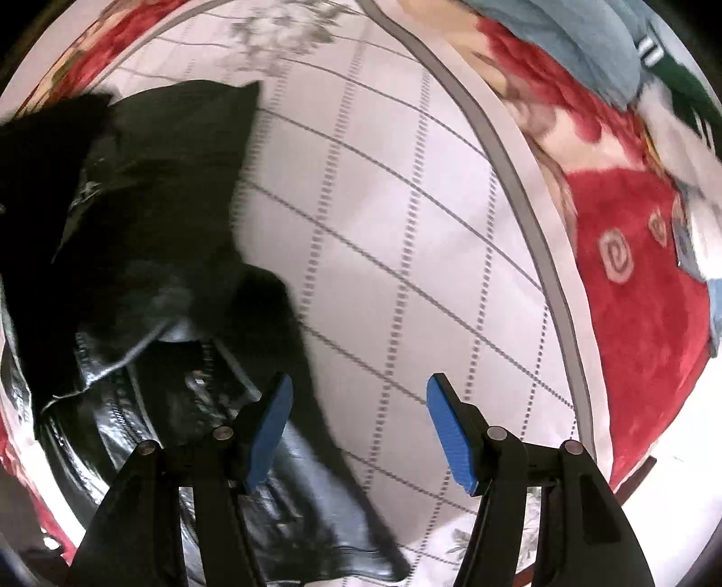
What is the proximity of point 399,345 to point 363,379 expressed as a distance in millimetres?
28

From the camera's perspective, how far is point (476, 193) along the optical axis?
16.0 centimetres

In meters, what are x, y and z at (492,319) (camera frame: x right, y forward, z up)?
(0.085, 0.162, -0.007)

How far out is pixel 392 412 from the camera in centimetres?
15.9

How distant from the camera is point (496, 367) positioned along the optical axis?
162mm

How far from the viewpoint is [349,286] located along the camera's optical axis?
15.4cm

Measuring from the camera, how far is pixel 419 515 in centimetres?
15.5

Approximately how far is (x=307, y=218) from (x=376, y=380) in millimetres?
101

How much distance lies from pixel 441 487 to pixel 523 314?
5.16 inches

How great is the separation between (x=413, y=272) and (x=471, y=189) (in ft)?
0.233

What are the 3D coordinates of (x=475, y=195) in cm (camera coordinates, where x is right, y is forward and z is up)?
(7.7, 16.0, 7.4)

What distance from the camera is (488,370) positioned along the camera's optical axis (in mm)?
162

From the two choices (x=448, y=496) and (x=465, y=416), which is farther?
(x=448, y=496)

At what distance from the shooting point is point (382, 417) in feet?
0.519

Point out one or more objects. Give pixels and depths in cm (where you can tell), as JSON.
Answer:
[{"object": "white sheet", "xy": [406, 225], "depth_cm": 15.7}, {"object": "jacket", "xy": [149, 280]}]

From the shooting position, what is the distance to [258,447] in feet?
0.239
